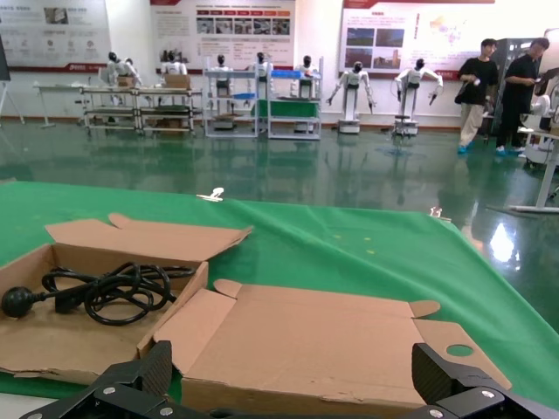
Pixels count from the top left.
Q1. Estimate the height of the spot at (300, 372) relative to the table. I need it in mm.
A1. 44

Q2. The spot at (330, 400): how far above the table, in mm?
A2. 51

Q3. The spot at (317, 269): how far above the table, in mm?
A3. 0

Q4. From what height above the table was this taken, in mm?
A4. 298

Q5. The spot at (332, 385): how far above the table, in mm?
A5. 47

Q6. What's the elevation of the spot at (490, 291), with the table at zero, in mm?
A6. 0

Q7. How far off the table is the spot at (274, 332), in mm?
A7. 29

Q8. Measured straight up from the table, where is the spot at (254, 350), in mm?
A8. 37

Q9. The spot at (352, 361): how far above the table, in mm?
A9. 37

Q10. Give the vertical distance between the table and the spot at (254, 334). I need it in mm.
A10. 31

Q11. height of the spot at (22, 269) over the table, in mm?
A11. 41

